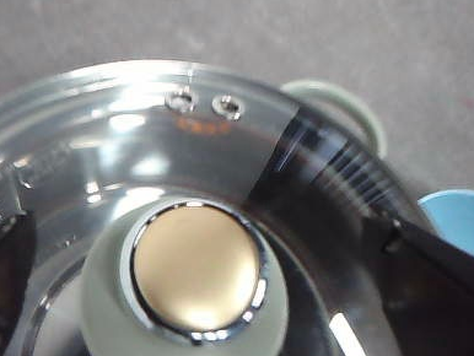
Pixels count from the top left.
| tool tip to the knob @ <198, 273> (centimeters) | 4.8 |
